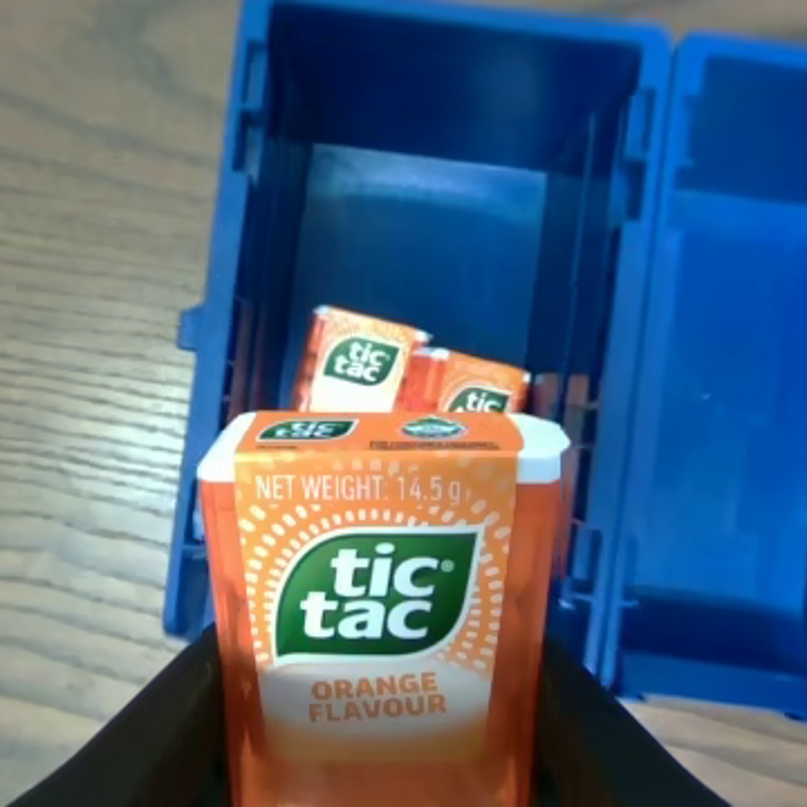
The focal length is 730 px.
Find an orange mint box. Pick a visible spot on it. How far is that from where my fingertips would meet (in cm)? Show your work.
Where the fingertips would meet: pixel (367, 674), depth ≈ 9.6 cm
Orange mint box: pixel (384, 512), depth ≈ 7.5 cm
Forward = object depth - fingertip depth = 7.5 - 9.6 = -2.1 cm
Right of the fingertips ≈ 0.2 cm
Down from the fingertips ≈ -2.5 cm
Distance = √(forward² + right² + down²) = √((-2.1)² + 0.2² + (-2.5)²) = 3.3 cm
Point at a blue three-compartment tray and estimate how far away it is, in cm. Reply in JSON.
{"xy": [743, 227], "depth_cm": 24.2}
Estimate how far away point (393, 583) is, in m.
0.076
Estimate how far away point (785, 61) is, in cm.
16.6
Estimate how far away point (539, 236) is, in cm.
24.4
